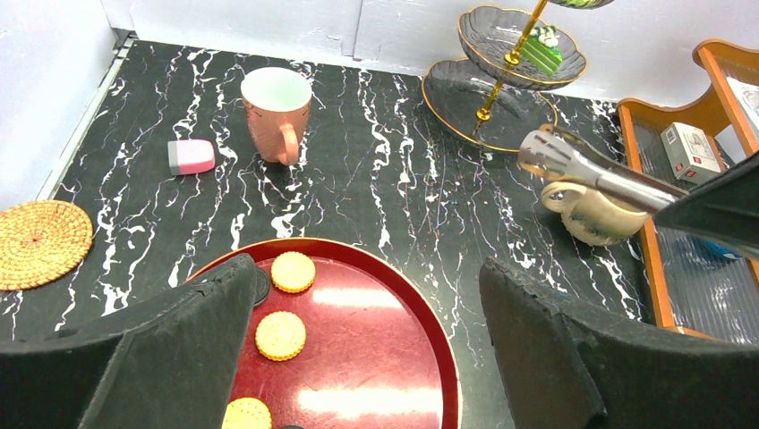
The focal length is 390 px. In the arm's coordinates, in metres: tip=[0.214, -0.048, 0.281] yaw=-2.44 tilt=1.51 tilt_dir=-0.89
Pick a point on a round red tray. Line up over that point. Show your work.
Round red tray: pixel (421, 304)
Going straight down, the gripper lands at: (313, 403)
Offset right in the picture ≈ 0.107 m
Offset up in the picture ≈ 0.101 m
Picture right, in the arm's axes = (cos(yaw), sin(yaw)) = (cos(-2.44), sin(-2.44)) = (-0.764, -0.645)
Picture up, in the arm's axes = (-sin(yaw), cos(yaw)) = (0.645, -0.764)
Move = offset right * picture right + offset up * picture up = 0.107 * (-0.764, -0.645) + 0.101 * (0.645, -0.764) = (-0.017, -0.146) m
New position = tip + move = (0.214, -0.048) + (-0.017, -0.146) = (0.197, -0.194) m
Length of the move = sqrt((-0.017)^2 + (-0.146)^2) = 0.147 m
Lined up before the move (within 0.02 m)? 0.147 >= 0.02, so no
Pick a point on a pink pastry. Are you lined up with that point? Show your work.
Pink pastry: pixel (190, 156)
Going straight down, the gripper lands at: (313, 403)
Offset right in the picture ≈ -0.176 m
Offset up in the picture ≈ 0.270 m
Picture right, in the arm's axes = (cos(yaw), sin(yaw)) = (cos(-2.44), sin(-2.44)) = (-0.764, -0.645)
Picture up, in the arm's axes = (-sin(yaw), cos(yaw)) = (0.645, -0.764)
Move = offset right * picture right + offset up * picture up = -0.176 * (-0.764, -0.645) + 0.270 * (0.645, -0.764) = (0.309, -0.093) m
New position = tip + move = (0.214, -0.048) + (0.309, -0.093) = (0.523, -0.141) m
Length of the move = sqrt(0.309^2 + (-0.093)^2) = 0.323 m
Lined up (within 0.02 m)? 0.323 >= 0.02, so no
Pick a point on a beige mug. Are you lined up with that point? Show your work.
Beige mug: pixel (595, 214)
Going straight down, the gripper lands at: (313, 403)
Offset right in the picture ≈ 0.332 m
Offset up in the picture ≈ 0.218 m
Picture right, in the arm's axes = (cos(yaw), sin(yaw)) = (cos(-2.44), sin(-2.44)) = (-0.764, -0.645)
Picture up, in the arm's axes = (-sin(yaw), cos(yaw)) = (0.645, -0.764)
Move = offset right * picture right + offset up * picture up = 0.332 * (-0.764, -0.645) + 0.218 * (0.645, -0.764) = (-0.113, -0.381) m
New position = tip + move = (0.214, -0.048) + (-0.113, -0.381) = (0.101, -0.429) m
Length of the move = sqrt((-0.113)^2 + (-0.381)^2) = 0.397 m
Lined up (within 0.02 m)? 0.397 >= 0.02, so no
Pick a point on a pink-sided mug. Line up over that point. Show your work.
Pink-sided mug: pixel (275, 111)
Going straight down, the gripper lands at: (313, 403)
Offset right in the picture ≈ -0.075 m
Offset up in the picture ≈ 0.282 m
Picture right, in the arm's axes = (cos(yaw), sin(yaw)) = (cos(-2.44), sin(-2.44)) = (-0.764, -0.645)
Picture up, in the arm's axes = (-sin(yaw), cos(yaw)) = (0.645, -0.764)
Move = offset right * picture right + offset up * picture up = -0.075 * (-0.764, -0.645) + 0.282 * (0.645, -0.764) = (0.239, -0.167) m
New position = tip + move = (0.214, -0.048) + (0.239, -0.167) = (0.453, -0.215) m
Length of the move = sqrt(0.239^2 + (-0.167)^2) = 0.292 m
Lined up before the move (within 0.02 m)? 0.292 >= 0.02, so no
